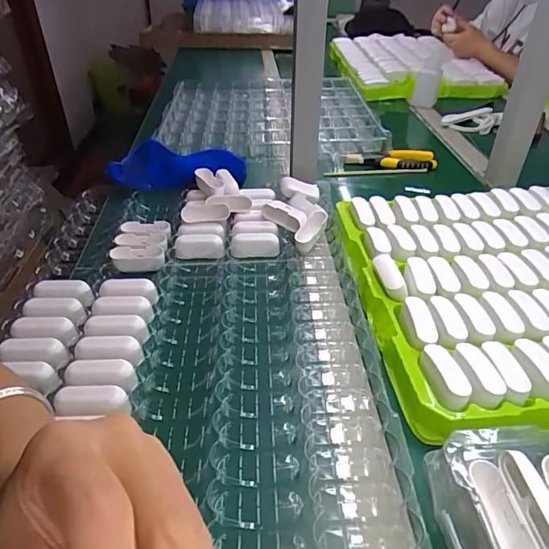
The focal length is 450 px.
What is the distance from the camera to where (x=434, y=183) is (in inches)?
33.08

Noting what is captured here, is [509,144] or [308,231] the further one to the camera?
[509,144]

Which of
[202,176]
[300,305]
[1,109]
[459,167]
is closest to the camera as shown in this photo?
[300,305]

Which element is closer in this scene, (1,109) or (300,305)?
(300,305)

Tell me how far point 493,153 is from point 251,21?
1272 millimetres

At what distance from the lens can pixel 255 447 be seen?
384 mm

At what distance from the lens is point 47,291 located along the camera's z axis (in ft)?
1.667

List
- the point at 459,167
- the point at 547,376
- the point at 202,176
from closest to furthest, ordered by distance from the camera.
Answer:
the point at 547,376 → the point at 202,176 → the point at 459,167

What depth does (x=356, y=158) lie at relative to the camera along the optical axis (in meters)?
0.861

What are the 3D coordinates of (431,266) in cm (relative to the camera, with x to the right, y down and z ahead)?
(19.0, -1.0, 54.7)

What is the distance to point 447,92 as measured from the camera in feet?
3.694

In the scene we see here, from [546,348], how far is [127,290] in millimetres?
442

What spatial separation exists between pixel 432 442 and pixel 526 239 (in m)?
0.324

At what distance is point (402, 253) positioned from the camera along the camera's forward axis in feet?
1.871

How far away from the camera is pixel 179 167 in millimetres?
760

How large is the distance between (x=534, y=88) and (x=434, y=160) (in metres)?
0.191

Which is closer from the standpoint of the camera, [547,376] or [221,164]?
[547,376]

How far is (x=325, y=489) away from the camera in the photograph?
0.357 meters

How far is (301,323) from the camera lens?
0.502 meters

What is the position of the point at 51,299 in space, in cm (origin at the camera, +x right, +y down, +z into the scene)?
(-24.7, 2.7, 50.0)

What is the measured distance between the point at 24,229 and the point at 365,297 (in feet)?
3.055

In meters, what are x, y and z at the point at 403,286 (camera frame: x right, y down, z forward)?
(0.143, 0.014, 0.498)

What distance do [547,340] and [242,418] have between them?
30.8 cm
